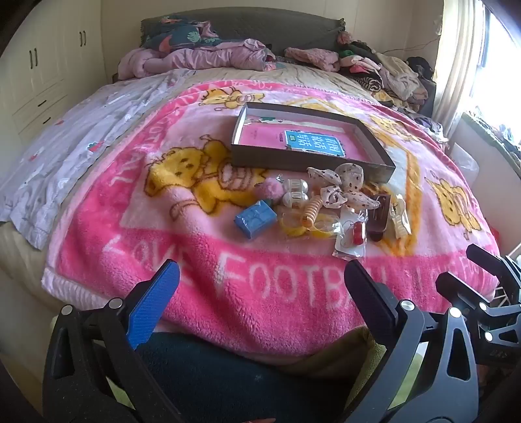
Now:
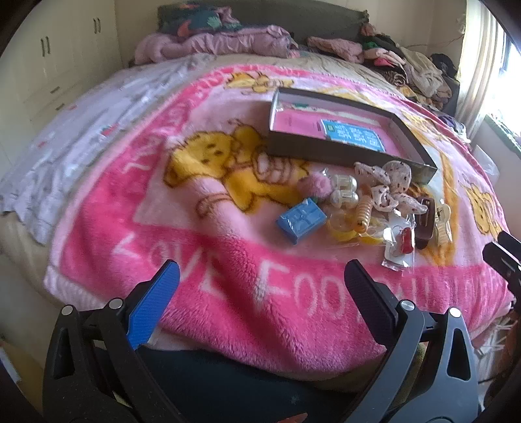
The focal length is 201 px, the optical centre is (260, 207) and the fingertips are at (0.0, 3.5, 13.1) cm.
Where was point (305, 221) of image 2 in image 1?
[258, 219]
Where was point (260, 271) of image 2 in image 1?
[219, 260]
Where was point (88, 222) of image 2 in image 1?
[81, 227]
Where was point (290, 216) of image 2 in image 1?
[245, 215]
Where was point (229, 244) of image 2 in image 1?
[194, 239]
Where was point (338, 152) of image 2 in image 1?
[295, 159]
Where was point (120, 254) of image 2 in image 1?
[109, 251]
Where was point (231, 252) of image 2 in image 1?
[196, 245]
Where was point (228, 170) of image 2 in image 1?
[197, 180]
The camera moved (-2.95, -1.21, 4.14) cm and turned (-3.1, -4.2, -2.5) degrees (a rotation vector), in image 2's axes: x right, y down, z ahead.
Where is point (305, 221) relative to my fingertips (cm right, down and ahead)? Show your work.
In image 1: (258, 219)
Lens distortion: small
Corrected for the turn = (258, 219) rotated by (3.1, 4.2, 2.5) degrees = (272, 208)
Disparity in x = 272 - 305 = -33 px
Pixels from centre = 272 - 260 = 12 px
Depth = (focal length × move right - pixels from centre × move ahead) / disparity = (201 × (-2.95) - 12 × 4.14) / (-33) = (-592.95 - 49.68) / (-33) = -642.63 / (-33) = 19.5 cm
Right of the camera = (x - centre x) × depth / focal length = (305 - 260) × 19.5 / 201 = 4.4 cm
Down from the camera = (y - centre y) × depth / focal length = (221 - 207) × 19.5 / 201 = 1.4 cm
Offset = (right, down, depth) - fingertips = (4.4, 1.4, 19.5) - (0.0, 3.5, 13.1) = (4.4, -2.1, 6.4) cm
Between the fingers? no
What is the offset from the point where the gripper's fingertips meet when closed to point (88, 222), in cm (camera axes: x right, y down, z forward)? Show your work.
In image 1: (81, 227)
Lens distortion: too large to triangulate
Estimated depth ≈ 17.8 cm
Right of the camera ≈ -20.9 cm
Down from the camera ≈ 1.7 cm
Offset = (right, down, depth) - fingertips = (-20.9, 1.7, 17.8) - (0.0, 3.5, 13.1) = (-20.9, -1.8, 4.7) cm
Between the fingers? no
